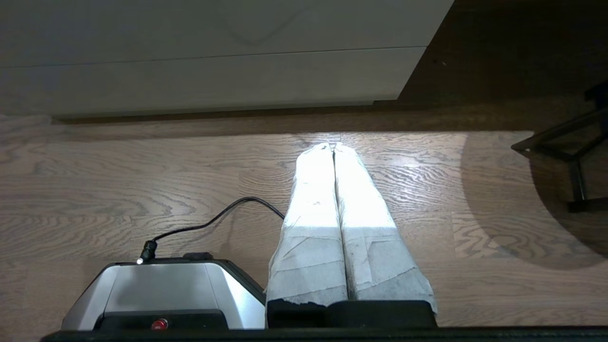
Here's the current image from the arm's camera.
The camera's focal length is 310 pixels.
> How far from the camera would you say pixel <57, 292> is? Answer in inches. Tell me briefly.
Close to 34 in.
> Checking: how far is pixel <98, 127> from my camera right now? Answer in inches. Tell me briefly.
38 in, roughly.
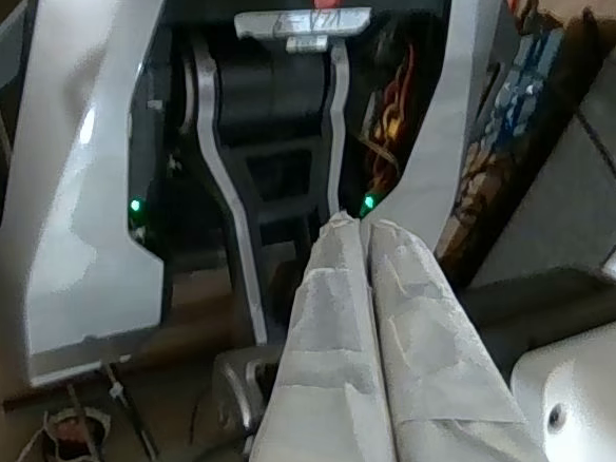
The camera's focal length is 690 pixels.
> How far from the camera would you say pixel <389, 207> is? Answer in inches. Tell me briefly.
Close to 33 in.
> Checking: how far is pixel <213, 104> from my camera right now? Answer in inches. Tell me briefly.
27 in, roughly.
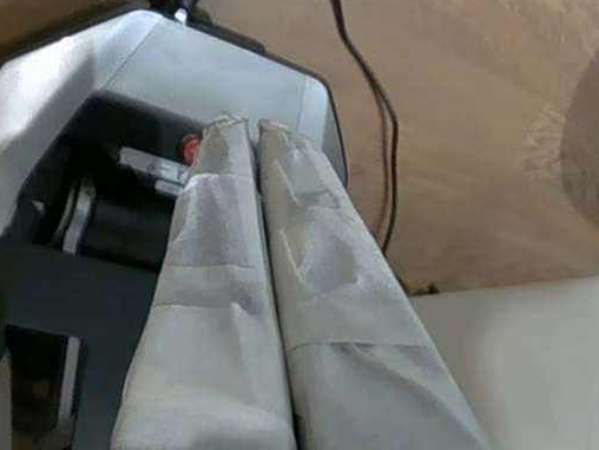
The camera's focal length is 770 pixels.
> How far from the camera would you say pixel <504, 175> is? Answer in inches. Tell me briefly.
Close to 56 in.
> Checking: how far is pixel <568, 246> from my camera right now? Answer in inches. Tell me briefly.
62 in, roughly.
